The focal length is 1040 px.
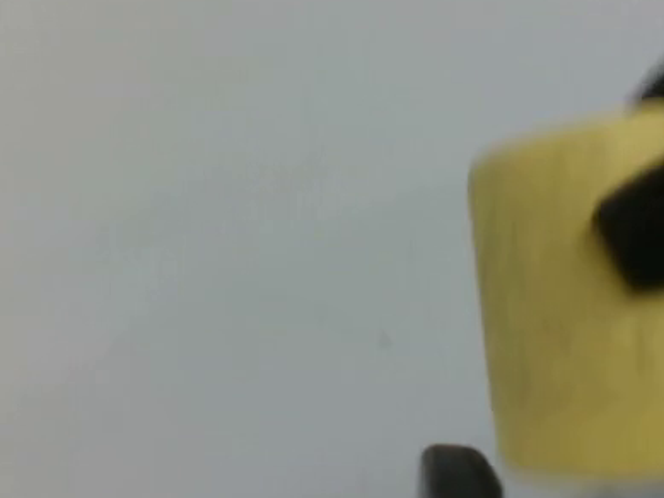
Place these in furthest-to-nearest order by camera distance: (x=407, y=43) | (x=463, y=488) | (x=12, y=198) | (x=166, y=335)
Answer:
(x=407, y=43)
(x=166, y=335)
(x=12, y=198)
(x=463, y=488)

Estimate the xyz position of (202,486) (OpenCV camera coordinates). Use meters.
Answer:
(-0.070, 0.128, 0.555)

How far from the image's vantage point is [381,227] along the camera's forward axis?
59.2 cm

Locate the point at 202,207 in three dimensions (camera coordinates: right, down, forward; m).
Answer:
(-0.067, -0.022, 0.534)

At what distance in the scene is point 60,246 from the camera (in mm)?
502

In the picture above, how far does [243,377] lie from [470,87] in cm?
21.7

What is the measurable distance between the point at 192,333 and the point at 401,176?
0.15 m

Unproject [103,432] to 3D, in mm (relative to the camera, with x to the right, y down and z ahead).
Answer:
(-116, 93, 523)

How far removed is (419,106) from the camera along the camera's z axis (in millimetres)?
596

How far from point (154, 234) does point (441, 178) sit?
180mm

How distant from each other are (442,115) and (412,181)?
0.143 feet

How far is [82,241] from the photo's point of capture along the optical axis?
50.7 centimetres

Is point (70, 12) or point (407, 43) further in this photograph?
point (407, 43)

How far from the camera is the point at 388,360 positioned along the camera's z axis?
1.988ft

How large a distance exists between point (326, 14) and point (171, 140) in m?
0.11

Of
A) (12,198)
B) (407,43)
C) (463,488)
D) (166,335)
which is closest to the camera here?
(463,488)

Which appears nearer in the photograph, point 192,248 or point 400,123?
point 192,248

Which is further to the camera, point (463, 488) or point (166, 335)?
point (166, 335)

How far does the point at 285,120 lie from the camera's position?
1.814 ft

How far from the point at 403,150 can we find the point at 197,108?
12.9 cm

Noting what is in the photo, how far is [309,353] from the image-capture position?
579 mm

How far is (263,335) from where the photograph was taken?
56.1cm

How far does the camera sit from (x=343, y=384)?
1.943 ft
